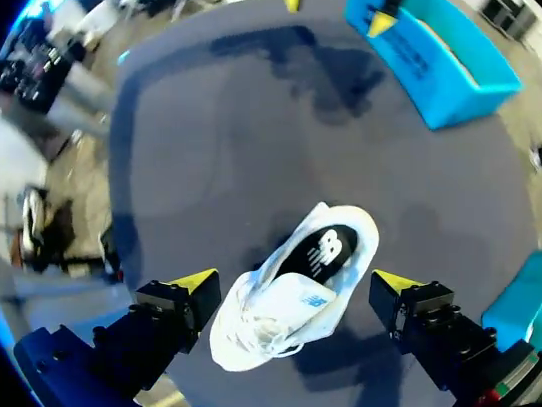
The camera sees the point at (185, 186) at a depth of 32.5cm.
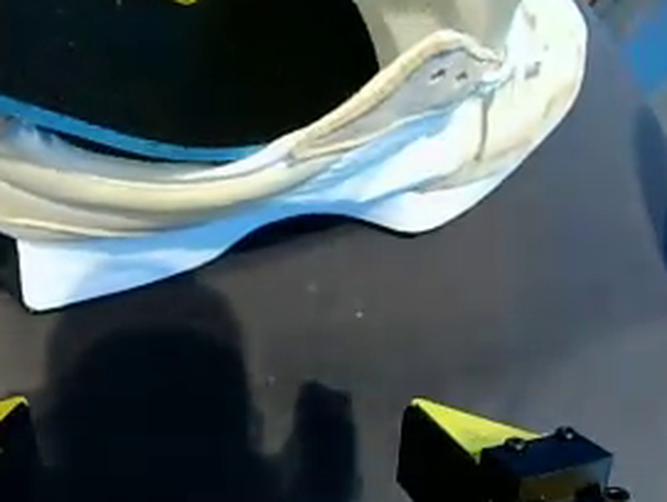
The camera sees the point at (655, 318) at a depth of 26.2cm.
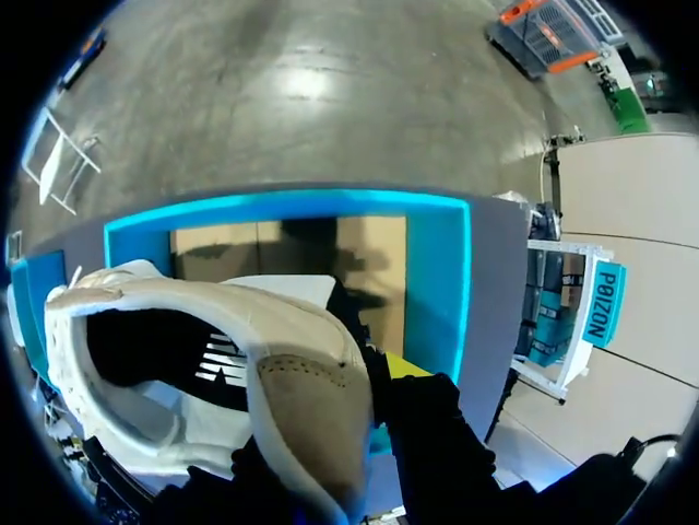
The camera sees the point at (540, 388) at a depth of 119.1cm.
